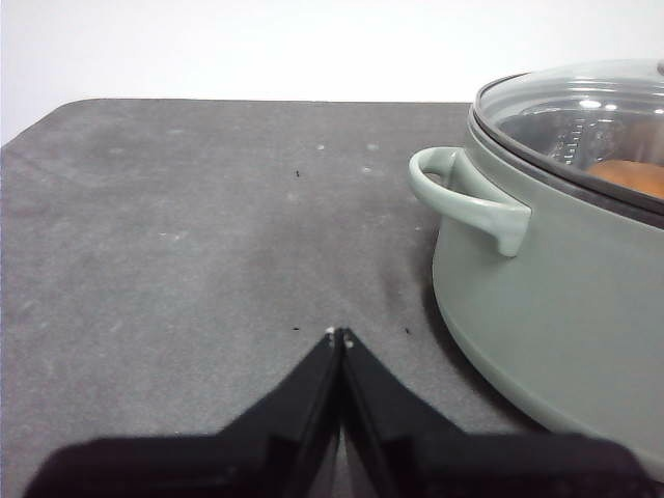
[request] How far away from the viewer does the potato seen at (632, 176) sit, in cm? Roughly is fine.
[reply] 28cm
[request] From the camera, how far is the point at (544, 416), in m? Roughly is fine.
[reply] 0.22m
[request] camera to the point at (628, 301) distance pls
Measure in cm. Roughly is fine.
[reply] 17cm
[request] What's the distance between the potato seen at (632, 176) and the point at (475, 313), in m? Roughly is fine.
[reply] 0.14m
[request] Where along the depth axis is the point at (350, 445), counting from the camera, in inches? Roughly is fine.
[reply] 4in
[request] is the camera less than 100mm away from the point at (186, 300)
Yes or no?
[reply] no
